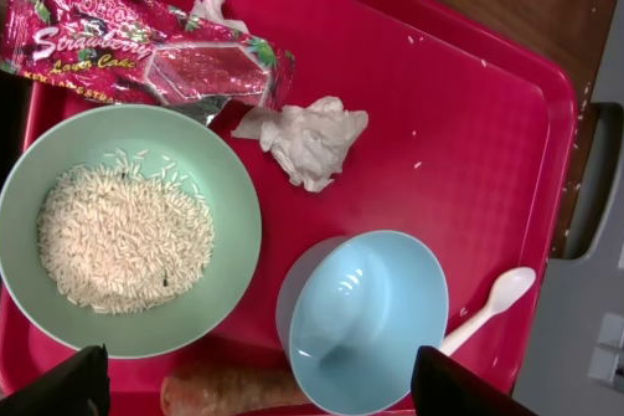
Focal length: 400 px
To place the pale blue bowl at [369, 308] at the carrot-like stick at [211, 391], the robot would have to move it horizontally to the left in the image.
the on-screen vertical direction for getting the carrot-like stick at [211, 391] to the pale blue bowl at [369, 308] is up
